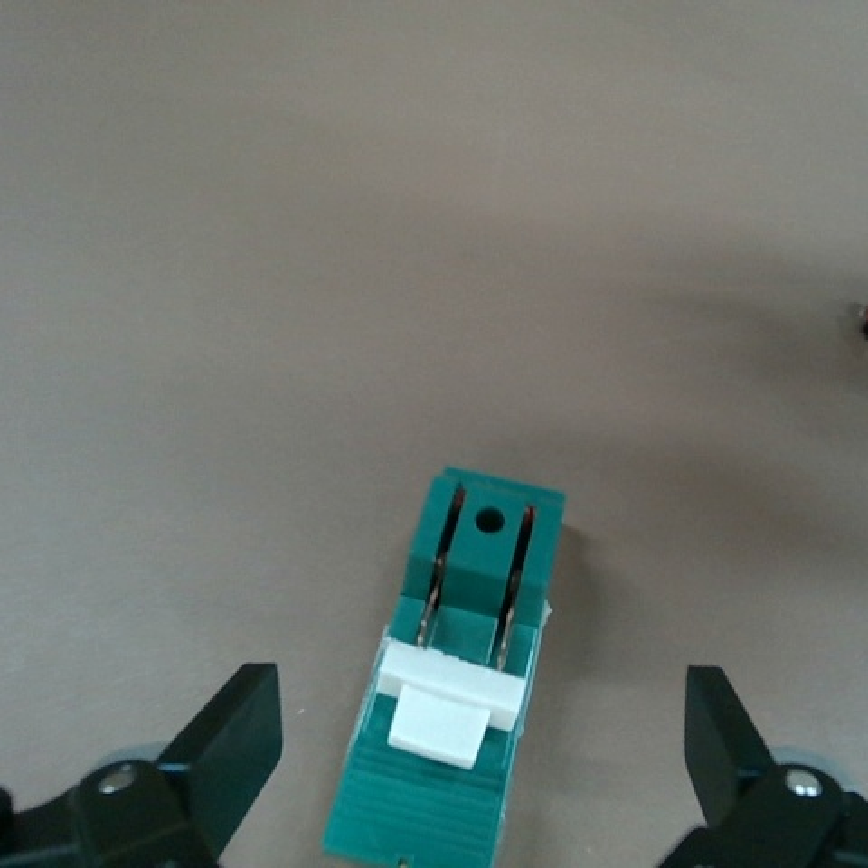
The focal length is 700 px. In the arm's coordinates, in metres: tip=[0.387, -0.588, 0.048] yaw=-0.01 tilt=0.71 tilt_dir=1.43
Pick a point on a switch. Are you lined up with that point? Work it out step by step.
Switch: at (458, 724)
Spot straight below the gripper: (479, 720)
Offset right in the picture ≈ -0.005 m
Offset up in the picture ≈ -0.001 m
Picture right, in the arm's axes = (cos(yaw), sin(yaw)) = (cos(-0.01), sin(-0.01)) = (1.000, -0.010)
Picture up, in the arm's axes = (-sin(yaw), cos(yaw)) = (0.010, 1.000)
Move = offset right * picture right + offset up * picture up = -0.005 * (1.000, -0.010) + (-0.001) * (0.010, 1.000) = (-0.005, -0.001) m
New position = tip + move = (0.387, -0.588) + (-0.005, -0.001) = (0.382, -0.589) m
Distance to move = sqrt((-0.005)^2 + (-0.001)^2) = 0.005 m
Lined up (within 0.02 m)? 0.005 < 0.02, so yes
